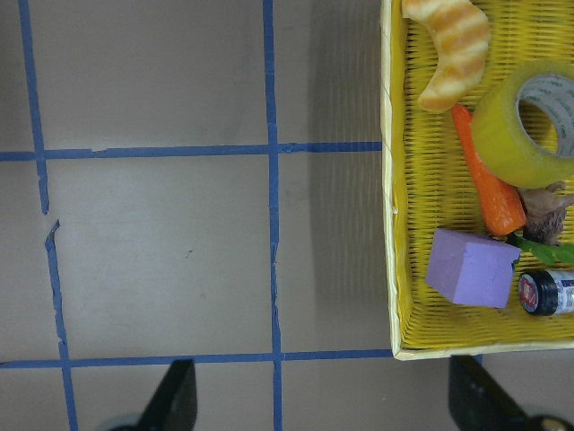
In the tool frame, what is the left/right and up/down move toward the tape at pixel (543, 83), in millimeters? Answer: 222 mm right, then 158 mm up
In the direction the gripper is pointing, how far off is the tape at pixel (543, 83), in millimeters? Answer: Roughly 244 mm
